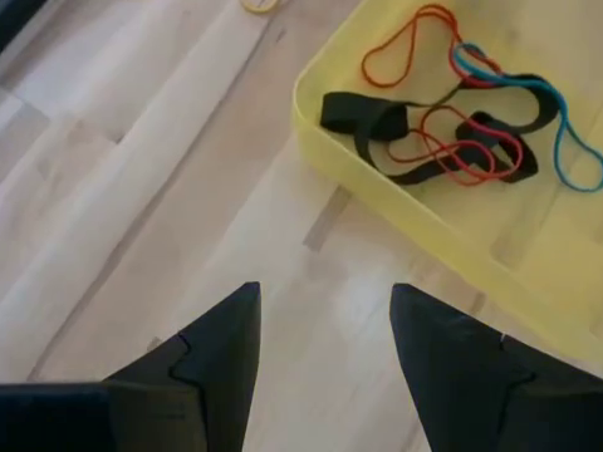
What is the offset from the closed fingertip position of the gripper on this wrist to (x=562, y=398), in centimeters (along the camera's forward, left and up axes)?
(-6.0, -2.5, -0.1)

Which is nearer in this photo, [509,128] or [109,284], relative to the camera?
[109,284]

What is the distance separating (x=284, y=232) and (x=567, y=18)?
26.7cm

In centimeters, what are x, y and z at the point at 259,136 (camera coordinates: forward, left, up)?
(26.5, 2.8, 5.8)

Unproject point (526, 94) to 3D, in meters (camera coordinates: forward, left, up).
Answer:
(0.289, -0.159, 0.092)

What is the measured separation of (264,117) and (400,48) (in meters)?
0.11

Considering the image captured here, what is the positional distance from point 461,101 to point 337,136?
0.09m

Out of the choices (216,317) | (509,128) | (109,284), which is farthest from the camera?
(509,128)

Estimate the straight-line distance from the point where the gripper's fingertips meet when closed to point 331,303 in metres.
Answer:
0.15

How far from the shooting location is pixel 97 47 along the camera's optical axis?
262 millimetres

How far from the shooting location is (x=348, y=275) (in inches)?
10.13

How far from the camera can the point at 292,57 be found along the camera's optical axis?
0.28 meters

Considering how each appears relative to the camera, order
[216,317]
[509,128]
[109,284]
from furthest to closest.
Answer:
[509,128] → [109,284] → [216,317]

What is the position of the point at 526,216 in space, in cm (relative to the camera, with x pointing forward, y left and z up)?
(27.7, -15.2, 0.6)

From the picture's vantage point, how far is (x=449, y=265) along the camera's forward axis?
265 millimetres

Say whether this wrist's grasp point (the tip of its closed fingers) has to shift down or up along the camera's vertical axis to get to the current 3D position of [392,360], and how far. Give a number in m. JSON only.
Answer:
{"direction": "down", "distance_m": 0.064}

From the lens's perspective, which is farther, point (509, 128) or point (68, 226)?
point (509, 128)

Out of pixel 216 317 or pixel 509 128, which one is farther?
pixel 509 128

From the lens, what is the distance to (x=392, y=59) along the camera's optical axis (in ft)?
0.93

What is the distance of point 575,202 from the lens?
0.28 m

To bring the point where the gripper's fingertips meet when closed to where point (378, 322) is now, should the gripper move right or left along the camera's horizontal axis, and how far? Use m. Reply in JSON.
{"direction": "right", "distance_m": 0.041}

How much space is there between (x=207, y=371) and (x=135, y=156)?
223 mm

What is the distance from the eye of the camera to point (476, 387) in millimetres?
67

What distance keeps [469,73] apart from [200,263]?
0.707 feet

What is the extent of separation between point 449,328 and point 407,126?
0.21m

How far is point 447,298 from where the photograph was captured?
0.26 m

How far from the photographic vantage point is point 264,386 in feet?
0.79
